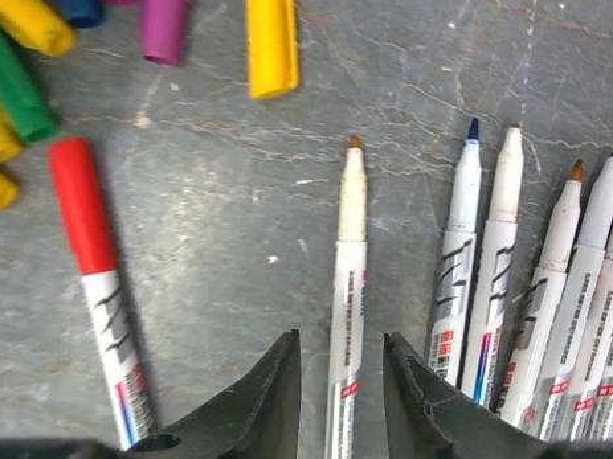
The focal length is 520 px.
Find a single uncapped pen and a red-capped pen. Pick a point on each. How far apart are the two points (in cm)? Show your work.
Single uncapped pen: at (347, 277), depth ≈ 16.0 cm
Red-capped pen: at (101, 296), depth ≈ 16.4 cm
Gap across the image ≈ 7.9 cm
Depth gap = 16.4 − 16.0 = 0.4 cm
Distance = √(gap across the image² + depth gap²) = √(7.9² + 0.4²) = 7.9 cm
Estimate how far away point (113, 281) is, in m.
0.165
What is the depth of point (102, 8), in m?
0.158
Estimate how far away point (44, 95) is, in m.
0.162
